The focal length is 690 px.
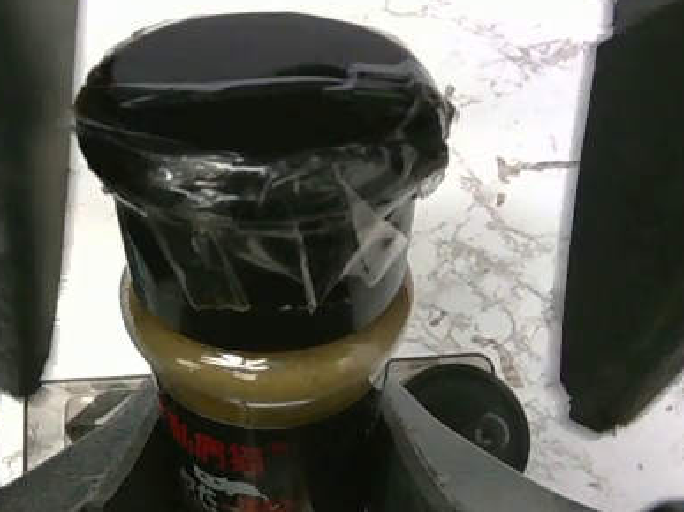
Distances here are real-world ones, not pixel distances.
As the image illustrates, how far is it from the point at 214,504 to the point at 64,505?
3.4 centimetres

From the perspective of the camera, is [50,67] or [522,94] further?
[522,94]

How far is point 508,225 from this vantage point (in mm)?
442

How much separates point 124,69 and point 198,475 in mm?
60

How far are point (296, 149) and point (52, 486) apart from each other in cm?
5.3

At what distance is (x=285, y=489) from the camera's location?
0.101 metres

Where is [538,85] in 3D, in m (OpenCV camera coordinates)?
(0.128, -0.112, 0.472)

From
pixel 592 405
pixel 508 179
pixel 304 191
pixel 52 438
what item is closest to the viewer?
pixel 304 191

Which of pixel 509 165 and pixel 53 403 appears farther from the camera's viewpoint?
pixel 509 165

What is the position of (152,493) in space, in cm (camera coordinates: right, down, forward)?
(-2.5, 3.2, 8.9)

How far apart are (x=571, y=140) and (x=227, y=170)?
433 millimetres

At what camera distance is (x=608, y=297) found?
0.090 m

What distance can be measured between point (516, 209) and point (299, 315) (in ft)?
1.272

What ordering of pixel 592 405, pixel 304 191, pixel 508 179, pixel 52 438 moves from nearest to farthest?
pixel 304 191, pixel 592 405, pixel 52 438, pixel 508 179

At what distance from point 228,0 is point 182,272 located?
0.435 meters

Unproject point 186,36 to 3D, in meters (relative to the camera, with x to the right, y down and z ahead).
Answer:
(-0.019, -0.027, 0.084)

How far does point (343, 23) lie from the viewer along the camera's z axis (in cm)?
8.9

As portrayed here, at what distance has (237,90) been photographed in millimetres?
73

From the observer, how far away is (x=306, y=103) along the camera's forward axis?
72 millimetres

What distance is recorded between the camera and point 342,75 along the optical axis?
3.02 inches

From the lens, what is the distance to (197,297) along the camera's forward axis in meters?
0.075

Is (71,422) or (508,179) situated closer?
(71,422)

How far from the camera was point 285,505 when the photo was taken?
10.3cm
